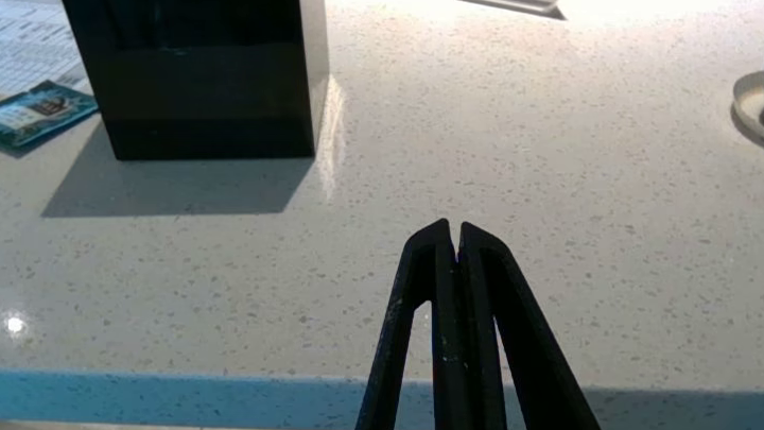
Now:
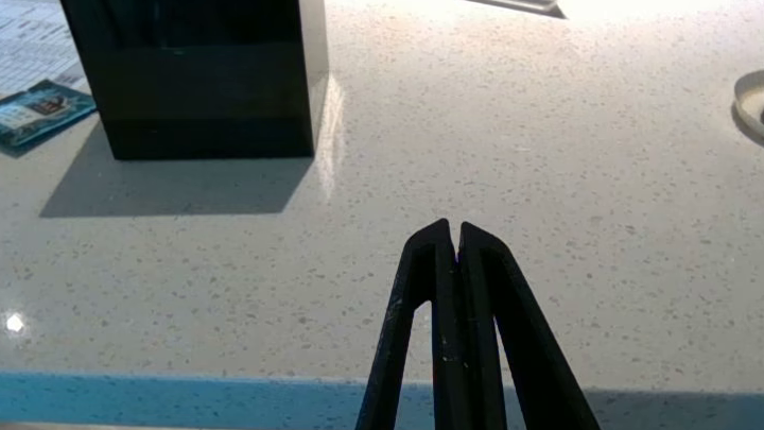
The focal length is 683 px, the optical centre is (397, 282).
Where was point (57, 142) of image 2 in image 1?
[59, 143]
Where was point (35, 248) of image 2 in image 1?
[37, 248]
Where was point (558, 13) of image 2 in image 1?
[558, 14]
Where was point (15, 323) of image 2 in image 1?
[17, 322]
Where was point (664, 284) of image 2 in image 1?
[663, 283]
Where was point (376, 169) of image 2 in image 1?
[376, 169]
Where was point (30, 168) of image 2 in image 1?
[32, 168]
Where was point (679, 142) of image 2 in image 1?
[678, 143]
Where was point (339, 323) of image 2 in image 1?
[339, 322]
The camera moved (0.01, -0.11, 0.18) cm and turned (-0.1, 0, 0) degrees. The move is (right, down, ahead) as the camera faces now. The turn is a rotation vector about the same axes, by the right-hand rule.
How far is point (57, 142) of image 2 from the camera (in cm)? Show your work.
Same point in image 1: (59, 143)
Lens distortion: small
Corrected for the turn = (59, 143) rotated by (0.1, 0, 0) degrees = (59, 142)
Shift in x = 59 - 57 = 2 px, too small to triangulate
Estimated depth ≈ 48.2 cm
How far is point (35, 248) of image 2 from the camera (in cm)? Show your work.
Same point in image 1: (37, 248)
Lens distortion: small
Corrected for the turn = (37, 248) rotated by (0.1, 0, 0) degrees = (37, 247)
Shift in x = 37 - 35 = 2 px, too small to triangulate
Estimated depth ≈ 39.8 cm
